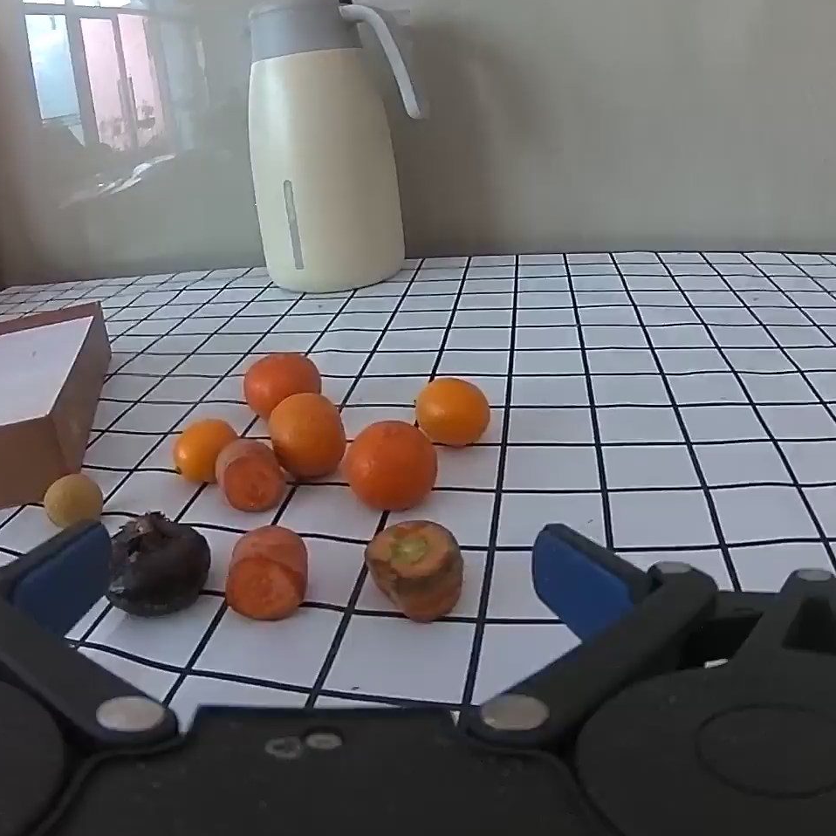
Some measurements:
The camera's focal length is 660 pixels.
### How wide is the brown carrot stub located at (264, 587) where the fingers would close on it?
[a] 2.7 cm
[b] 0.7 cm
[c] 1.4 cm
[a]

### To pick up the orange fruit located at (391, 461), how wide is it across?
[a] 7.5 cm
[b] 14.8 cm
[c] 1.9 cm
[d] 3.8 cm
[d]

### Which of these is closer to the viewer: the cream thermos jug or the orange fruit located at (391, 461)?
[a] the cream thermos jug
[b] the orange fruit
[b]

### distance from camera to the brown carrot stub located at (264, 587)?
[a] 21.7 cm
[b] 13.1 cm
[a]

